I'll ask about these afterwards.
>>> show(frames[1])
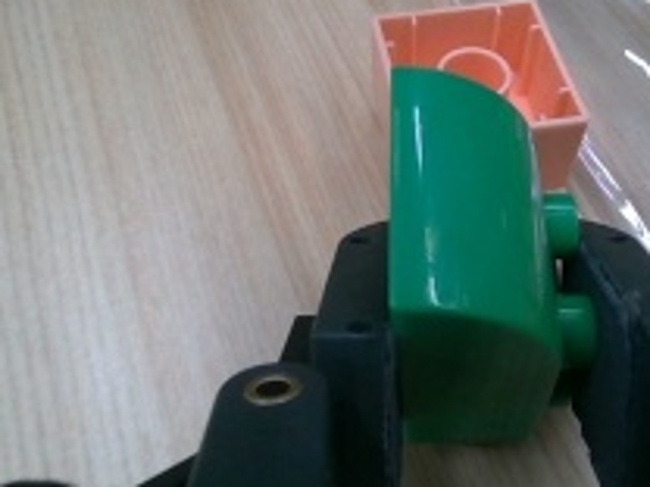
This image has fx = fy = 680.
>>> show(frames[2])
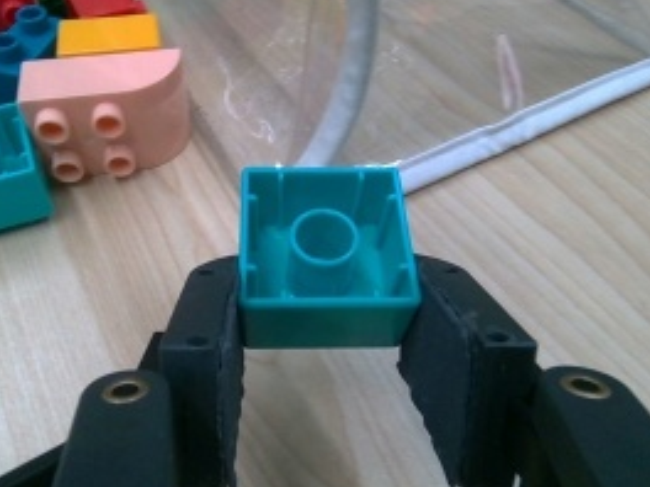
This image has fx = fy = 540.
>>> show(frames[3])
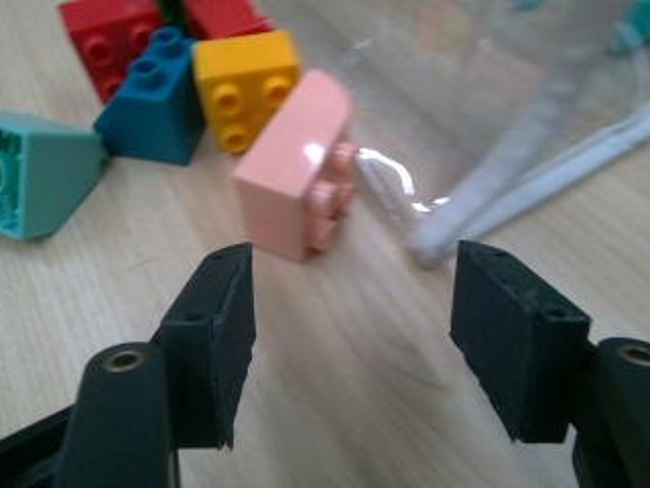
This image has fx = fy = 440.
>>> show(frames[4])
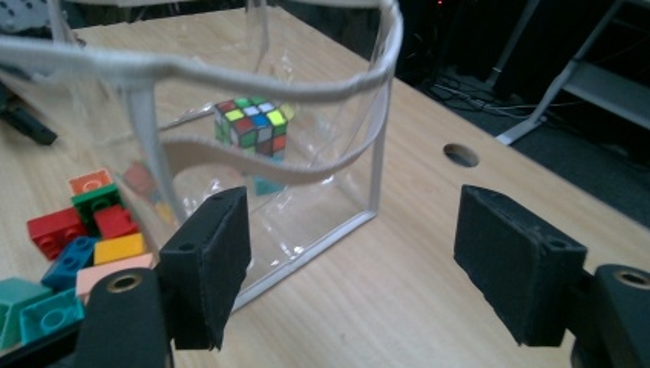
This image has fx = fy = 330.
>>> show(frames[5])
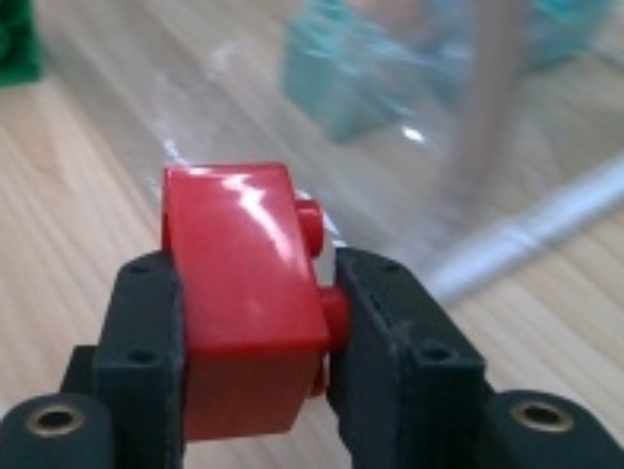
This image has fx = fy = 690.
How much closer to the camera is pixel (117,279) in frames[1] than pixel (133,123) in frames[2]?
3.3 cm.

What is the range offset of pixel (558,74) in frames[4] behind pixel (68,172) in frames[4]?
146.6 cm.

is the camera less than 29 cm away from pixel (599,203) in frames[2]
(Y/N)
Y.

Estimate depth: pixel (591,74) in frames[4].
157.9 cm.

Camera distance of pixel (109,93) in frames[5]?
21.6 cm.

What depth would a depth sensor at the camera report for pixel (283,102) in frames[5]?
22.9 cm.

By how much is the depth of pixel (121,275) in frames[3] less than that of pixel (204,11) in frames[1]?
3.1 cm.

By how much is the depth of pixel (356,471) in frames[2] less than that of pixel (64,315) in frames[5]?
3.7 cm.

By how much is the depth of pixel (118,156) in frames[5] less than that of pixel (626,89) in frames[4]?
131.0 cm.

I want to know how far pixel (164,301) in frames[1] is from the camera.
12.4 cm.

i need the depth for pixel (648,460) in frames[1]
6.7 cm.

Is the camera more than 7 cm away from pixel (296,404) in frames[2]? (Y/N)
Y.

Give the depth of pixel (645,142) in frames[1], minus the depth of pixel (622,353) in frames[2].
-2.1 cm.

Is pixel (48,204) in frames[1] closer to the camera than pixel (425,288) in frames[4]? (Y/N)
Y.

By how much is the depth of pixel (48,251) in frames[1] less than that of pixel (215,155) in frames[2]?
5.2 cm.

